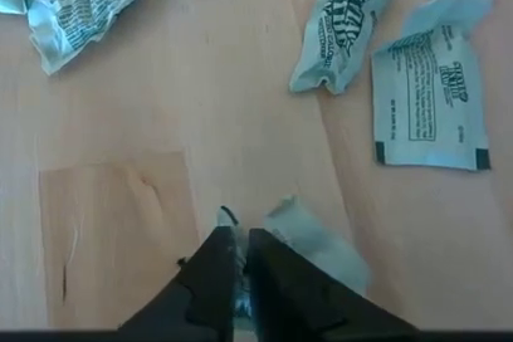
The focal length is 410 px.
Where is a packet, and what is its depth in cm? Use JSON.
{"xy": [425, 71], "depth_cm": 12.6}
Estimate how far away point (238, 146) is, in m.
0.122
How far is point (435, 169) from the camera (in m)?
0.122
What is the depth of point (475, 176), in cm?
12.2
